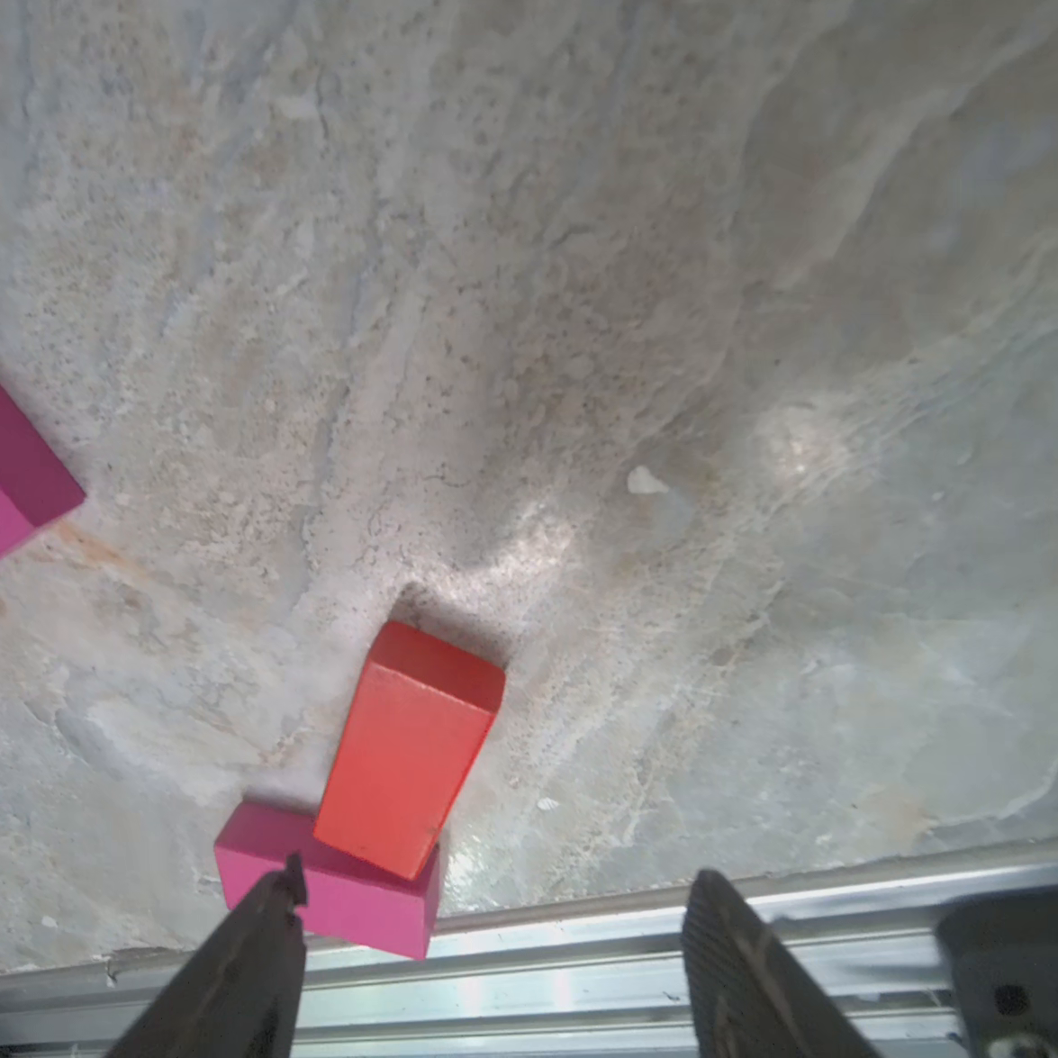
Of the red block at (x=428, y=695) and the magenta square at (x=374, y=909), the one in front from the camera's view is the red block.
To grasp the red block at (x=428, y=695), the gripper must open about 2.8 centimetres.
